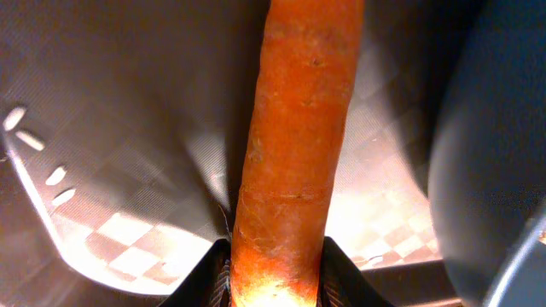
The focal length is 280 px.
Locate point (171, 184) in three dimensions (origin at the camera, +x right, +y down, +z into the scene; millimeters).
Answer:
(-31, 9, 82)

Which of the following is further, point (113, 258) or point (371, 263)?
point (371, 263)

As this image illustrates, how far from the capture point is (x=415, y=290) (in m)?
0.13

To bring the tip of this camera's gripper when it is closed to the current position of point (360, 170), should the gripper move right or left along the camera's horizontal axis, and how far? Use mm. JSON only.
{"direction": "right", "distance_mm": 30}

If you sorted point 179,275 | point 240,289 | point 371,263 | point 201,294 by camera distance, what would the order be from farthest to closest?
point 371,263 → point 179,275 → point 240,289 → point 201,294

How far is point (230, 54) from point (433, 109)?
65 mm

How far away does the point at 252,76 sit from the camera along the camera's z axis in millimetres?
68

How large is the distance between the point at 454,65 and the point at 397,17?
0.03m

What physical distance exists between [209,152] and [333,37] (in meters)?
0.04

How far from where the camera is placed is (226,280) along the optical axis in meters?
0.09

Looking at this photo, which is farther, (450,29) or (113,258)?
(113,258)

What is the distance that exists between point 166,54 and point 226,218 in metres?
0.06

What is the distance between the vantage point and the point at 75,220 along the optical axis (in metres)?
0.08

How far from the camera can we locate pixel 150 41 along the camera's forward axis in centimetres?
6.1

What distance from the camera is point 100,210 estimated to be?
8.3cm

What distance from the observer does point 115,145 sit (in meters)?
0.07

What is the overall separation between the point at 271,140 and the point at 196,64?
2.6 cm

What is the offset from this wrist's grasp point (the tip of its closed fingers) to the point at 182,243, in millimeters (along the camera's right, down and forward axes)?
(-32, -2, 2)

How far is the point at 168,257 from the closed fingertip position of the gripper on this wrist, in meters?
0.04

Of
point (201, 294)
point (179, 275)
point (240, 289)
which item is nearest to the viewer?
point (201, 294)

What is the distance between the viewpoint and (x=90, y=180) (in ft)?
0.25

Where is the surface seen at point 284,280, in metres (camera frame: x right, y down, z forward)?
(0.002, 0.034, 0.074)

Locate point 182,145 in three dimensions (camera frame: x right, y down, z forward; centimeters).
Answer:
(-2.6, -0.2, 7.6)

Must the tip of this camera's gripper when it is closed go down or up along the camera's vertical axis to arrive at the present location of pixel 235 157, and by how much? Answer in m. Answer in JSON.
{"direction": "up", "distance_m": 0.033}

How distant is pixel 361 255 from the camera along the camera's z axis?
0.12m
